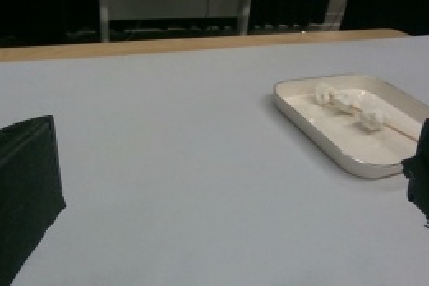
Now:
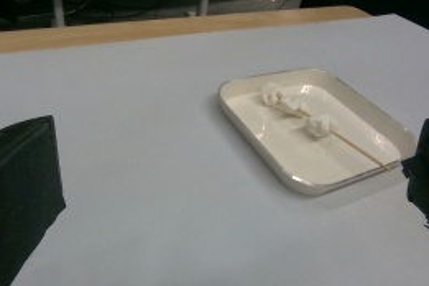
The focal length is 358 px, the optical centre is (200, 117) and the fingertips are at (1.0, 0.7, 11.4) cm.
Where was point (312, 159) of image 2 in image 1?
[368, 149]
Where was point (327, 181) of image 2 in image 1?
[389, 162]
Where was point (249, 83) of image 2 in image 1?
[301, 84]
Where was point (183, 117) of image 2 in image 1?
[241, 111]
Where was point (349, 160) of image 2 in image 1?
[405, 149]
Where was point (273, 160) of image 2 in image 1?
[334, 146]
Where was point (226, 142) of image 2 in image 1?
[283, 132]
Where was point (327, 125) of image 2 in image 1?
[381, 118]
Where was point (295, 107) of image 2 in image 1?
[347, 104]
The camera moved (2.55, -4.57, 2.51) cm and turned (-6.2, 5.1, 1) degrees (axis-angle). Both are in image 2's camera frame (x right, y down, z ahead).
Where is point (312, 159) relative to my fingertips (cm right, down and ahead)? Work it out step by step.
Same point in image 1: (368, 149)
Lens distortion: small
Corrected for the turn = (368, 149) rotated by (6.2, -5.1, -1) degrees = (330, 107)
Shift in y = 107 − 159 = -52 px
Pixels from centre = 107 − 117 = -10 px
Depth = (focal length × move down − pixels from centre × move ahead) / shift = (358 × (-4.57) − (-10) × 2.51) / (-52) = (-1636.06 − (-25.1)) / (-52) = -1610.96 / (-52) = 31.0 cm
Right of the camera = (x − centre x) × depth / focal length = (312 − 200) × 31.0 / 358 = 9.7 cm
Down from the camera = (y − centre y) × depth / focal length = (159 − 117) × 31.0 / 358 = 3.6 cm
From the fingertips = (right, down, depth) − fingertips = (9.7, 3.6, 31.0) − (1.0, 0.7, 11.4) = (8.7, 2.9, 19.6) cm
Would the fingertips close on that exact spot? no
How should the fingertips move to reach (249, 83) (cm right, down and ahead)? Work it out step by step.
Same point in image 1: (301, 84)
Lens distortion: small
Corrected for the turn = (301, 84) rotated by (6.2, -5.1, -1) degrees = (268, 44)
Shift in y = 44 − 83 = -39 px
Pixels from centre = 44 − 117 = -73 px
Depth = (focal length × move down − pixels from centre × move ahead) / shift = (358 × (-4.57) − (-73) × 2.51) / (-39) = (-1636.06 − (-183.23)) / (-39) = -1452.83 / (-39) = 37.3 cm
Right of the camera = (x − centre x) × depth / focal length = (249 − 200) × 37.3 / 358 = 5.1 cm
Down from the camera = (y − centre y) × depth / focal length = (83 − 117) × 37.3 / 358 = -3.5 cm
From the fingertips = (right, down, depth) − fingertips = (5.1, -3.5, 37.3) − (1.0, 0.7, 11.4) = (4.1, -4.2, 25.9) cm
Would the fingertips close on that exact spot? no
